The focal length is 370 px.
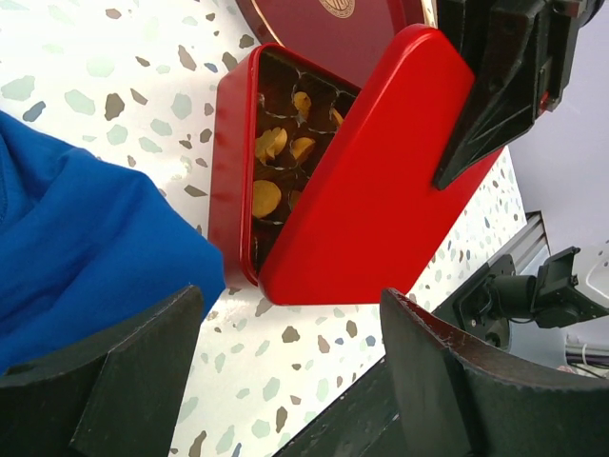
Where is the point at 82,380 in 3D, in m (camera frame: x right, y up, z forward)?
(-0.042, -0.027, 0.068)

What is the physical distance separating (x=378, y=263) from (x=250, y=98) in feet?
0.49

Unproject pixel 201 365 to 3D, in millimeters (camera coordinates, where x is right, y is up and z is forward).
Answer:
(-81, -99, 275)

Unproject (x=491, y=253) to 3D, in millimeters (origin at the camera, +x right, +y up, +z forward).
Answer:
(296, -36, 605)

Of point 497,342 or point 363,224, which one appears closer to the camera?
point 363,224

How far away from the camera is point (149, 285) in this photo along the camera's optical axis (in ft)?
0.60

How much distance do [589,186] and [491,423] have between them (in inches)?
31.38

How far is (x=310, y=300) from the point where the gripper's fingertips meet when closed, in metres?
0.11

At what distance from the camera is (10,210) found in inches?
6.57

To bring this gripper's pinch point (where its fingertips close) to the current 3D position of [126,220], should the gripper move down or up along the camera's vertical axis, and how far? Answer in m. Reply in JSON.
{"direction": "up", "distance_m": 0.030}

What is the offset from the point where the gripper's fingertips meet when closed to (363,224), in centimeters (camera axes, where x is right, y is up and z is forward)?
(4.3, 2.9, 9.5)

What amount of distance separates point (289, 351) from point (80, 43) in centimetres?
28.1

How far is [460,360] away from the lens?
0.246ft

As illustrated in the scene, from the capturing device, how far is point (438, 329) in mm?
97

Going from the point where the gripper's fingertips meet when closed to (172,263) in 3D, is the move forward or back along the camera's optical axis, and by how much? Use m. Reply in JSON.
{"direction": "forward", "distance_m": 0.041}

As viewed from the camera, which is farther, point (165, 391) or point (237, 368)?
point (237, 368)

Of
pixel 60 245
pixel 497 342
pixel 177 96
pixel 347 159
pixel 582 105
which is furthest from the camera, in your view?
pixel 582 105

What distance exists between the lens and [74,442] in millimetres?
66

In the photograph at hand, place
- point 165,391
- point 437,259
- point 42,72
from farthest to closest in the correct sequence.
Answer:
point 437,259, point 42,72, point 165,391

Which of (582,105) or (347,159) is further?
(582,105)

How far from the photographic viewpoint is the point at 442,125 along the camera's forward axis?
232 mm

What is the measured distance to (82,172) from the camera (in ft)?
0.60

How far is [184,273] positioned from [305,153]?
0.16m

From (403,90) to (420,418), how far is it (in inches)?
6.37

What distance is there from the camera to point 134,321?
0.10 m

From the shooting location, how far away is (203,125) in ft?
0.97

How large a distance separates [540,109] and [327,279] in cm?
18.5
